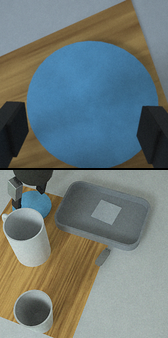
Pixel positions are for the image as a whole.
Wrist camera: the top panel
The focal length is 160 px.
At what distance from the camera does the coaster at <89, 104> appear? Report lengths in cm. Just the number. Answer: 12.6
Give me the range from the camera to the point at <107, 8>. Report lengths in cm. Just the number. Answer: 12.0
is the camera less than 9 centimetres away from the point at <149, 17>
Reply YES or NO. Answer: NO
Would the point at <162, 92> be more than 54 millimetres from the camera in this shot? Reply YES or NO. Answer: YES
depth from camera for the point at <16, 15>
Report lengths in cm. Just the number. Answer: 12.7
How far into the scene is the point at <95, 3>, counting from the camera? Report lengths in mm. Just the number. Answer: 121
